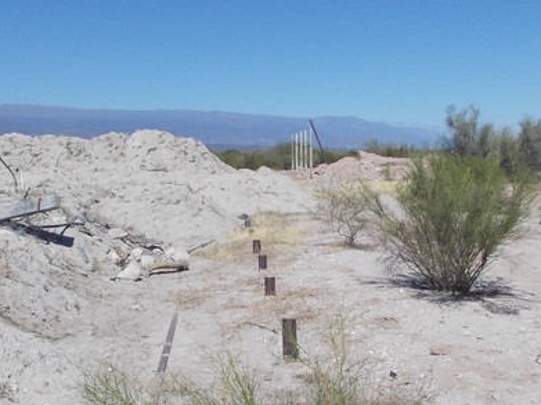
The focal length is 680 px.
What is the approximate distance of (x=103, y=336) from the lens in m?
7.43

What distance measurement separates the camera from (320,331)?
282 inches

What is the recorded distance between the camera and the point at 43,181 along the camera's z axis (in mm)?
15823

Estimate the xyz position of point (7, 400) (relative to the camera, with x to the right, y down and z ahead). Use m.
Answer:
(-2.13, 1.60, 5.28)

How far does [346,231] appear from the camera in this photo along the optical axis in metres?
13.1

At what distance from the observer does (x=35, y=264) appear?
9.19 meters

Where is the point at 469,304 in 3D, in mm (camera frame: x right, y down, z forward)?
(2281, 1181, 7824)

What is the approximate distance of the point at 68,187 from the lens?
15760 mm

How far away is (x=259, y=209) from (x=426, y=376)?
40.4ft

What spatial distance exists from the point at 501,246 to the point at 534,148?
11979 mm

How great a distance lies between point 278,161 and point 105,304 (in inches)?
979

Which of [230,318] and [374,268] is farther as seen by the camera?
[374,268]

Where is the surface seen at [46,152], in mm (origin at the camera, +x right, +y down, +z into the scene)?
(-6813, -1509, 20396)

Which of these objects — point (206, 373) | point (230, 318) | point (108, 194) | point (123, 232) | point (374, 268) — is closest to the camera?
point (206, 373)

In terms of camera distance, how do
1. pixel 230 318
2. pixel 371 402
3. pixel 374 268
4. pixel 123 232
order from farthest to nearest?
pixel 123 232 > pixel 374 268 > pixel 230 318 > pixel 371 402

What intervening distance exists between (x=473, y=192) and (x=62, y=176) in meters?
11.8

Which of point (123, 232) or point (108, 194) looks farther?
point (108, 194)

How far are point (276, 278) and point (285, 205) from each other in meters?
8.79

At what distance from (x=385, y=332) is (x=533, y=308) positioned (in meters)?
1.93

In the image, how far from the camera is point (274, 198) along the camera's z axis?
18.9 metres

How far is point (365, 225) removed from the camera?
12.1 metres

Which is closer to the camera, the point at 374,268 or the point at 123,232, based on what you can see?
the point at 374,268

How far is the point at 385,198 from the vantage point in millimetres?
17230
